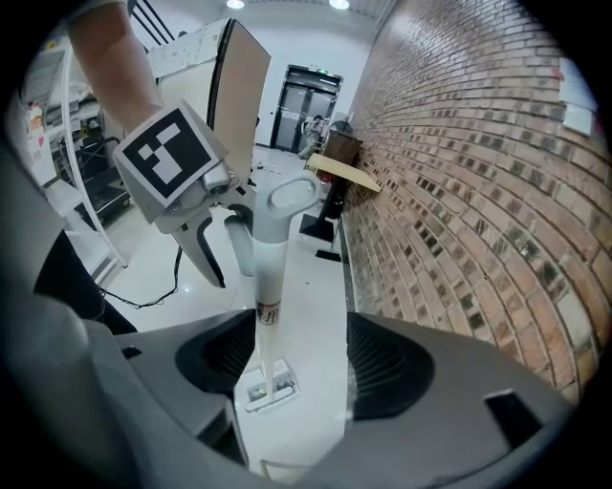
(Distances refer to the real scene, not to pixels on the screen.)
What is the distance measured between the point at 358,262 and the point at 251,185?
1861 millimetres

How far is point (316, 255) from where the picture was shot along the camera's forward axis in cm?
134.7

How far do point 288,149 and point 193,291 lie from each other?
4901 millimetres

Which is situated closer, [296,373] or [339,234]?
[296,373]

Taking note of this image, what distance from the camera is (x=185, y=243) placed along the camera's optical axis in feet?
0.437

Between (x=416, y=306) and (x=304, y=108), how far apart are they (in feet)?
17.684

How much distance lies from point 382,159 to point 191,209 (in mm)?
1428

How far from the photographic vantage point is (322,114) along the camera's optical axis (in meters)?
3.548

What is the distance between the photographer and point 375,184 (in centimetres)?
106.1

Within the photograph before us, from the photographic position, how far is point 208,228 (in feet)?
3.963

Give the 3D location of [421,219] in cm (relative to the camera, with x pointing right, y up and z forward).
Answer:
(57.7, 10.9, 56.8)

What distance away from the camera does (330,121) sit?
3.425 metres

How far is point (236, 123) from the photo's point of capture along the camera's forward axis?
47.06 inches

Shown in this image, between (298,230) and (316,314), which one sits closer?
(316,314)

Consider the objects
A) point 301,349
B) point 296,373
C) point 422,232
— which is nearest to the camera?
point 422,232

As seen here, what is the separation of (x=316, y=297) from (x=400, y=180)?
99.0 centimetres

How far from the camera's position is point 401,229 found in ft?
2.292

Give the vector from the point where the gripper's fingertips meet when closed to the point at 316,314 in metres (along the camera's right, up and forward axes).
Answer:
(0.118, -0.444, 0.809)

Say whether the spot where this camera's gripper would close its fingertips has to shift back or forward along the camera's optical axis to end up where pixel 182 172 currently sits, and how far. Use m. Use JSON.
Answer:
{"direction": "back", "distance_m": 0.019}

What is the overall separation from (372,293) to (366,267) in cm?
20.4

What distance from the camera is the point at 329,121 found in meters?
3.478

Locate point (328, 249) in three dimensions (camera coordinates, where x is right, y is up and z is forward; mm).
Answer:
(280, -80, 1437)

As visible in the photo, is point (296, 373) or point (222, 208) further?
point (222, 208)

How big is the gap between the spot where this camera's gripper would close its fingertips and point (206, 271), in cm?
11.9

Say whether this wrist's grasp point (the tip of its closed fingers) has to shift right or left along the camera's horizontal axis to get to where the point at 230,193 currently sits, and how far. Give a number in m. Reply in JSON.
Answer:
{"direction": "left", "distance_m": 0.072}

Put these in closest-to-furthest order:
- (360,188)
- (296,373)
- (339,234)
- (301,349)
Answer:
(296,373)
(301,349)
(360,188)
(339,234)

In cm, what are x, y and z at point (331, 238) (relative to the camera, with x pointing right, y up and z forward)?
(34.0, 3.9, 157.7)
